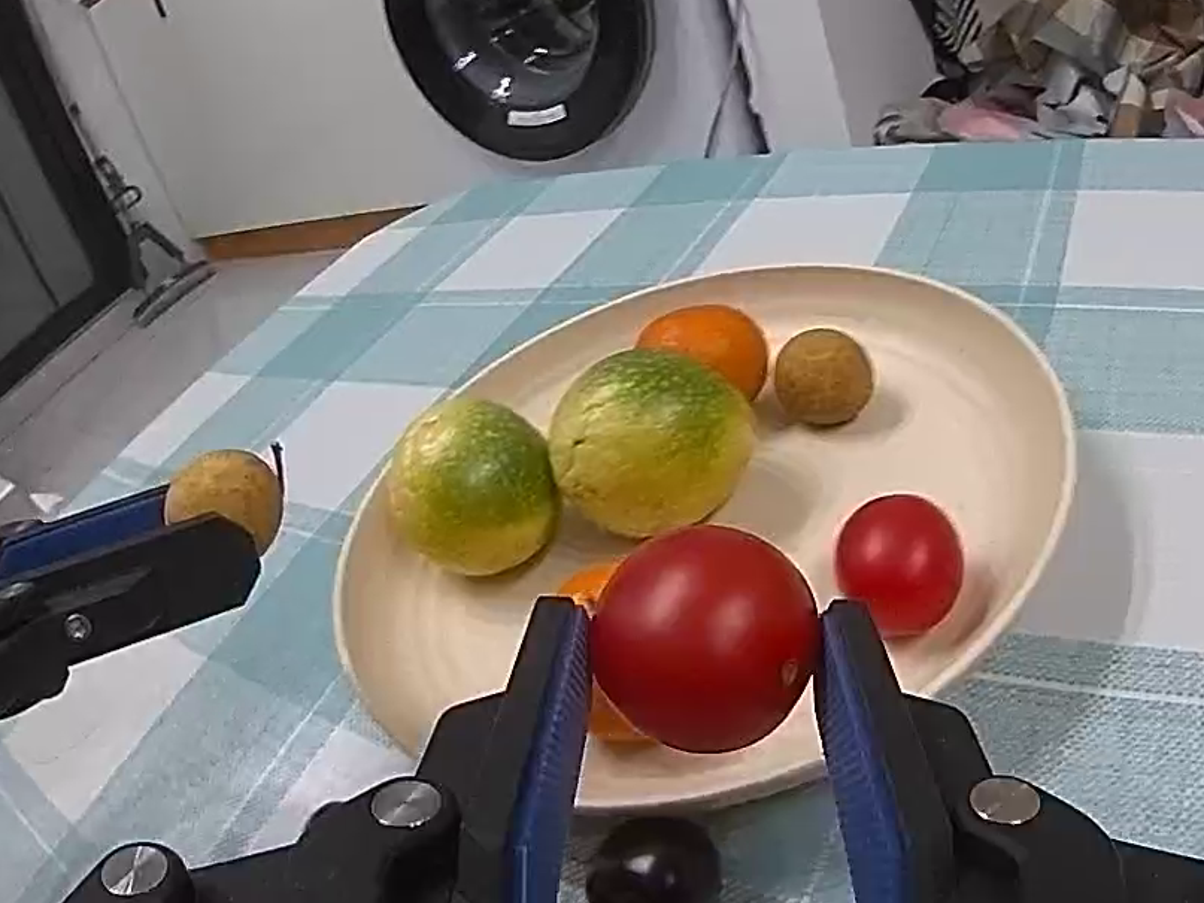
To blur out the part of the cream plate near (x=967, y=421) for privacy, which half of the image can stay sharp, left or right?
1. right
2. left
2
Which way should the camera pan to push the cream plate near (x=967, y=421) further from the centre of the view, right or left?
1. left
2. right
1
